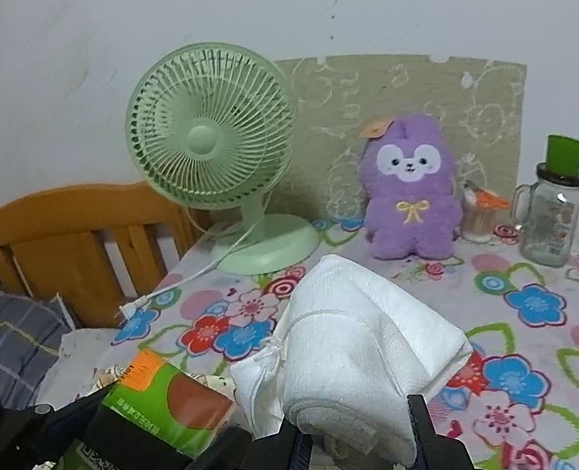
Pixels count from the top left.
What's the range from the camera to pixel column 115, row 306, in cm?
91.4 cm
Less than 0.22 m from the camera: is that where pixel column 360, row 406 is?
yes
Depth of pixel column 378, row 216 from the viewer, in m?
0.541 m
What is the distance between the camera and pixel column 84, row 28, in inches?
24.9 in
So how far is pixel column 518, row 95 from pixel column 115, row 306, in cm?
98.0 cm
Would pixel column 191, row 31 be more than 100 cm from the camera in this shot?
no
